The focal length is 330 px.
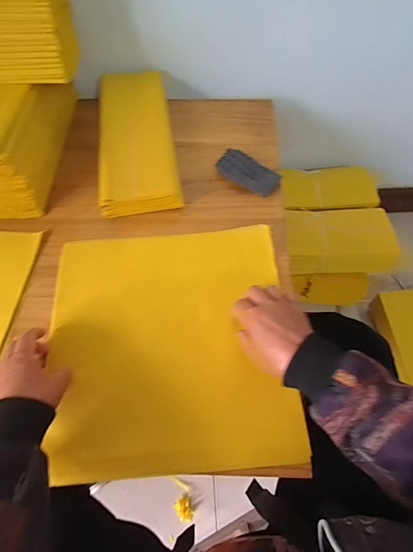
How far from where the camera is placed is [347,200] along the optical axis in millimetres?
822

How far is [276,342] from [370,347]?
0.210 m

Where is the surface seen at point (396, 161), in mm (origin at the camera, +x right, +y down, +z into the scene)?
(592, -355, 1017)

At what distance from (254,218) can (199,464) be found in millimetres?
360

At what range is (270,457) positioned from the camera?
0.374 m

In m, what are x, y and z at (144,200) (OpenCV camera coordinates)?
(-0.099, -0.119, 0.516)

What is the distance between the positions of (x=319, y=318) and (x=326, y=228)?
287 mm

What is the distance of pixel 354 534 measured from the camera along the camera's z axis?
9.48 inches

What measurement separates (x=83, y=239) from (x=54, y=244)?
4.5 centimetres

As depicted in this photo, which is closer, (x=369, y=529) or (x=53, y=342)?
(x=369, y=529)

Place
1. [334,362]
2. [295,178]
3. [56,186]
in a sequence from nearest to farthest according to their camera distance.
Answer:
[334,362], [56,186], [295,178]

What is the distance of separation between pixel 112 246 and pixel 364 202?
0.640 m

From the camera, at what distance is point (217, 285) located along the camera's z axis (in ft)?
1.531

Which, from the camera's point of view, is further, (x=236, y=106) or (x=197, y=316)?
(x=236, y=106)

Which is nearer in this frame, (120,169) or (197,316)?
(197,316)

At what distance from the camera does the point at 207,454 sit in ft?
1.244

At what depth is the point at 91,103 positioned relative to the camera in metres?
0.680

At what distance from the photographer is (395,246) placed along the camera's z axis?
71.0 centimetres

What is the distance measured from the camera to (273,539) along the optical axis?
0.323m

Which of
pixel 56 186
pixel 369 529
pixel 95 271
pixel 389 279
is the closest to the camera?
pixel 369 529

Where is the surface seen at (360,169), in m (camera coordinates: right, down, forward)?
(0.373, -0.257, 0.790)

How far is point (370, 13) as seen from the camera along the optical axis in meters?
0.901

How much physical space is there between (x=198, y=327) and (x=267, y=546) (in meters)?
0.238
